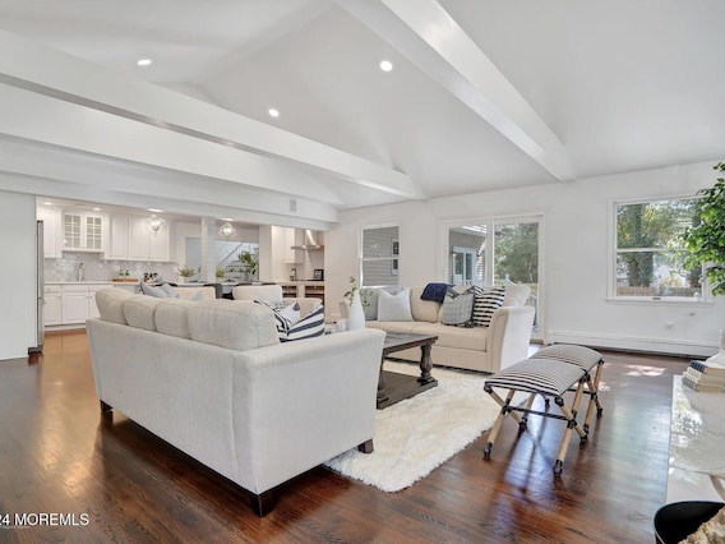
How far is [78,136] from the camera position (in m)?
4.25

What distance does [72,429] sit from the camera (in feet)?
9.25

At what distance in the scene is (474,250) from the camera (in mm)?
6933

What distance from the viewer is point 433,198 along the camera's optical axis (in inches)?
288

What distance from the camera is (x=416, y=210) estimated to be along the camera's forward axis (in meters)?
7.57

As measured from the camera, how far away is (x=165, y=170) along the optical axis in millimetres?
5145

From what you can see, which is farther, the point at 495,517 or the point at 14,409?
the point at 14,409

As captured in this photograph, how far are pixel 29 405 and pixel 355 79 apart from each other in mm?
4802

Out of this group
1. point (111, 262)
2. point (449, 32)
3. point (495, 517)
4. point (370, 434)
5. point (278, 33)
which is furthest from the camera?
point (111, 262)

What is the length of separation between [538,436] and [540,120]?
3356 millimetres

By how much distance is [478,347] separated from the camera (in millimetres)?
4122

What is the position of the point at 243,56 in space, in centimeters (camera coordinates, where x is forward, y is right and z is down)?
(525, -154, -278)

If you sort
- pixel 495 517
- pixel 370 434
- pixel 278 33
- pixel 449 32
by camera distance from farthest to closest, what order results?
pixel 278 33 > pixel 449 32 > pixel 370 434 > pixel 495 517

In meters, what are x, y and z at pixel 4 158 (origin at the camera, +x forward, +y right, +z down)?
(4.78, -4.15, -1.31)

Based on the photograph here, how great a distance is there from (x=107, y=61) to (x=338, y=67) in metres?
2.60

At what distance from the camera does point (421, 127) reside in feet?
18.5

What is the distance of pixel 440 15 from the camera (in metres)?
2.73

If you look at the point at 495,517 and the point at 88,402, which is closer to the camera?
the point at 495,517

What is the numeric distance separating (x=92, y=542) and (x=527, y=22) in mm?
4804

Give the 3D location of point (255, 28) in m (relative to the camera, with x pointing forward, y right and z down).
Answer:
(4.47, -1.17, -2.68)

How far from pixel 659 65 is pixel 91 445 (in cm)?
563

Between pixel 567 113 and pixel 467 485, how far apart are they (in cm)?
439

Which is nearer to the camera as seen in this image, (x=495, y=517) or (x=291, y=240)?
(x=495, y=517)
